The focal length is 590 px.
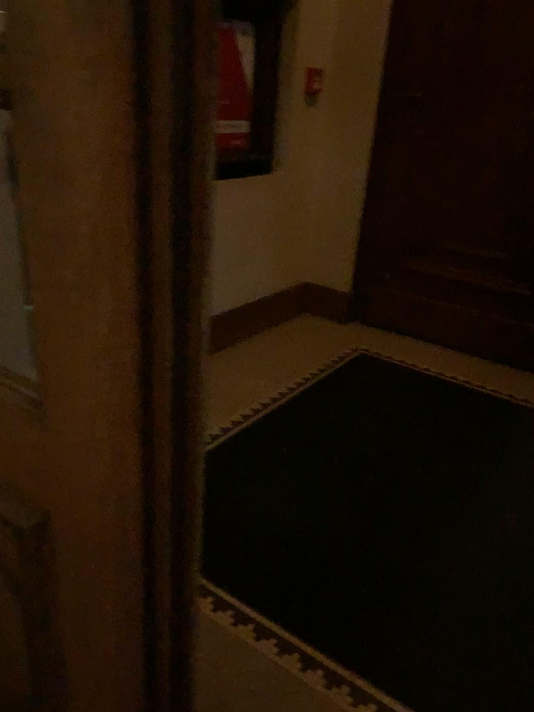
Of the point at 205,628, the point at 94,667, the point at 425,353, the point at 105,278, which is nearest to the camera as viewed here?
the point at 105,278

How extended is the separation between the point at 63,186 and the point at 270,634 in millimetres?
1495

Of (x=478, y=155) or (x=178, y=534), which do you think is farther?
(x=478, y=155)

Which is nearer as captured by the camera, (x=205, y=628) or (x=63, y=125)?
(x=63, y=125)

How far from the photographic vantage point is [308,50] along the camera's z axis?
348cm

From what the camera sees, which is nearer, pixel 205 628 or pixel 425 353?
pixel 205 628

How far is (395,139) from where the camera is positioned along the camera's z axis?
361 centimetres

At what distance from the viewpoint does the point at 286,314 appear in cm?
402

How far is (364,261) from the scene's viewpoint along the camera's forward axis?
3.95 m

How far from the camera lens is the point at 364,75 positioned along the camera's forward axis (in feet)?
11.6

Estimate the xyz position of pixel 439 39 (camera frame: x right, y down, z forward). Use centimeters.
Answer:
(98, -174, 331)

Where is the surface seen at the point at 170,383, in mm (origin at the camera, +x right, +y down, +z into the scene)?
(-94, 35, 576)

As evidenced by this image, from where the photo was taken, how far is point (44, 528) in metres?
0.80

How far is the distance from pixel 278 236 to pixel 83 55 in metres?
3.31

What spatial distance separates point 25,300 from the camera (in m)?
2.33

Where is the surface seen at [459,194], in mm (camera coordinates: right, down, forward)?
(1146, -912, 3490)

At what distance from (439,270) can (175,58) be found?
3.44 m

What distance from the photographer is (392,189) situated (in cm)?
371

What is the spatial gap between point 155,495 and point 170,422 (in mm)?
88

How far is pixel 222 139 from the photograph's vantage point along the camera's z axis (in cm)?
317

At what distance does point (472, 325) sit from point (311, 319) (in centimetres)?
105

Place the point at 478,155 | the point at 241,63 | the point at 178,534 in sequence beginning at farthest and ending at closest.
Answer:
the point at 478,155 > the point at 241,63 > the point at 178,534

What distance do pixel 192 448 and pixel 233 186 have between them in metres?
2.83
